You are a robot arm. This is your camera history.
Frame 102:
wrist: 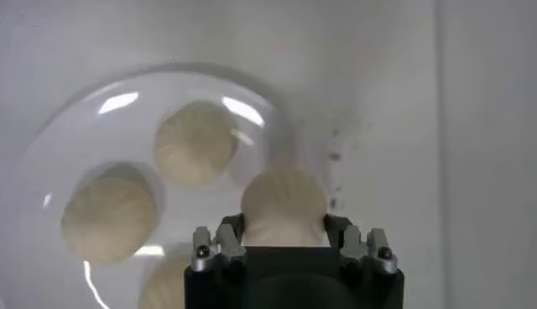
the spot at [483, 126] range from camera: 28.4 cm
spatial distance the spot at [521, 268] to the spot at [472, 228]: 5.1 cm
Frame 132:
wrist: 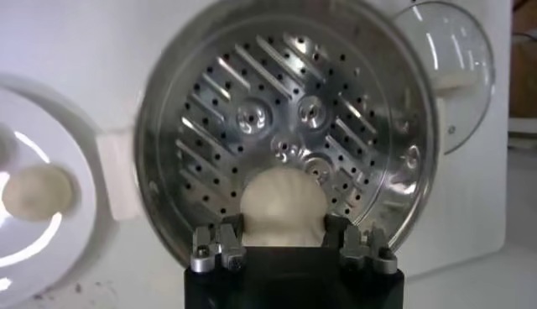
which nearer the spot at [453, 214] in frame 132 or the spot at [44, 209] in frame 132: the spot at [44, 209] in frame 132
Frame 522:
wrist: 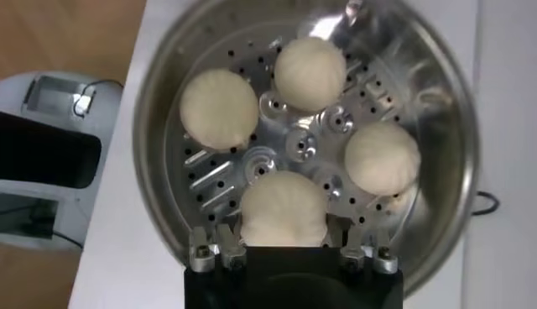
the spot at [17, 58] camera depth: 108.0 cm
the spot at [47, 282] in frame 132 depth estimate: 39.3 cm
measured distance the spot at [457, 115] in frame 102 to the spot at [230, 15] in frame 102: 26.1 cm
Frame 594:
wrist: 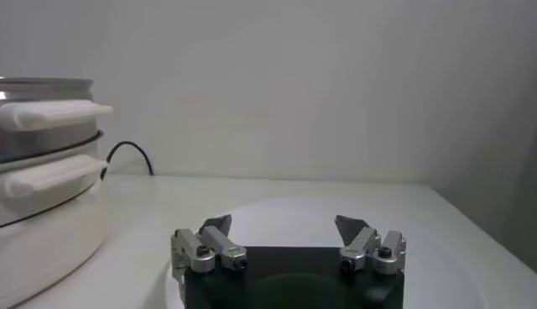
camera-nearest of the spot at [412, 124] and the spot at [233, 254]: the spot at [233, 254]
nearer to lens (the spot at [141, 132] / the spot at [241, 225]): the spot at [241, 225]
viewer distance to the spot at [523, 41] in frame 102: 27.0 cm
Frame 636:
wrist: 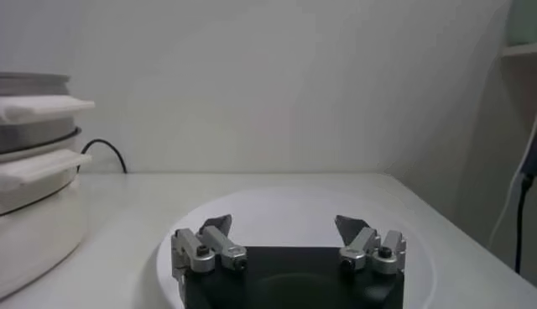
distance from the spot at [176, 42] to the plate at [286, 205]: 41.7 cm
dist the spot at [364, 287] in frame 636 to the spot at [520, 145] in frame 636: 76.2 cm
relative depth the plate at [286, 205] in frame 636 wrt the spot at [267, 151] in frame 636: -20.3 cm
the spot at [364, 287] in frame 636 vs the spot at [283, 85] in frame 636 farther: the spot at [283, 85] in frame 636
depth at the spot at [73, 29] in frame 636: 57.9 cm
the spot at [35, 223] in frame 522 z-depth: 85.2 cm
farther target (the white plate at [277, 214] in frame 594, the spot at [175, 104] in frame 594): the spot at [175, 104] in frame 594
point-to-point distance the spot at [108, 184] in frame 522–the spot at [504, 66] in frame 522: 65.5 cm
